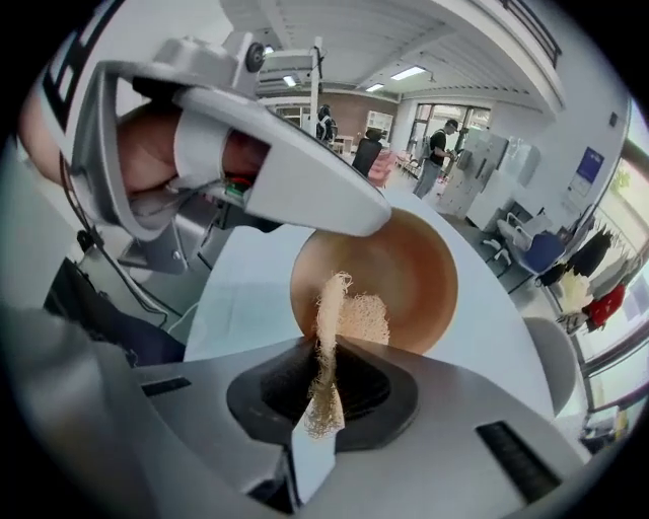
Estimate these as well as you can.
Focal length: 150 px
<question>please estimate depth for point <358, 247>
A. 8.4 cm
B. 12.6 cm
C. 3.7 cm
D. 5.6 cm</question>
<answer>B. 12.6 cm</answer>
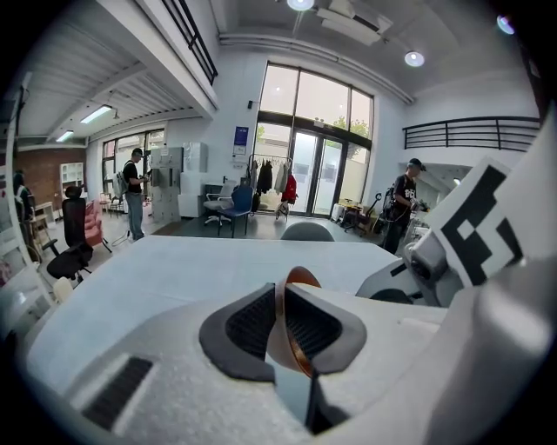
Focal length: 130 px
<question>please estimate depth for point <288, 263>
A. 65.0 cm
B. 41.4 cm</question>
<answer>B. 41.4 cm</answer>
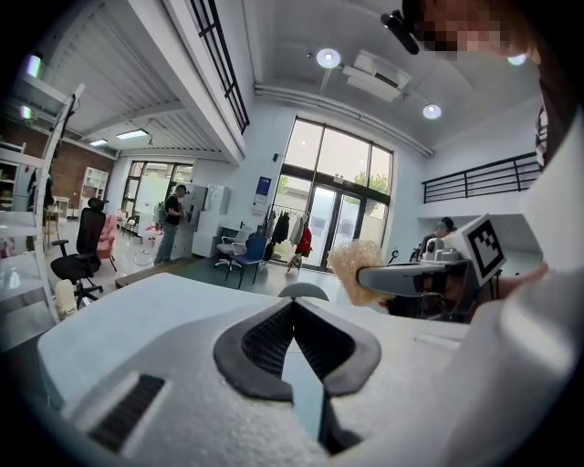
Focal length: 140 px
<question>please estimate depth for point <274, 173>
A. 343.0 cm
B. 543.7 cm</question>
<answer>A. 343.0 cm</answer>
